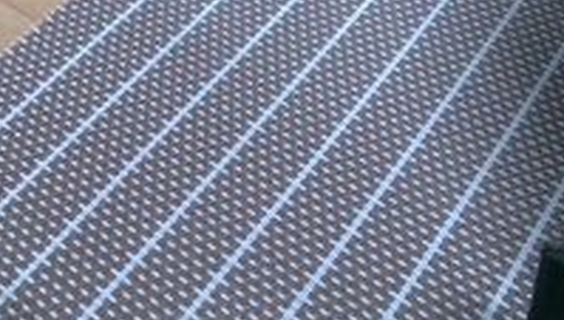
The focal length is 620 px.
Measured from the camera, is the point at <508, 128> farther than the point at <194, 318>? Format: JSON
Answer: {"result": true}
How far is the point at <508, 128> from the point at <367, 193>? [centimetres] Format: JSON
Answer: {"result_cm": 3.2}
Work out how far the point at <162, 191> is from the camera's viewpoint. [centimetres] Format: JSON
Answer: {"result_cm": 10.9}
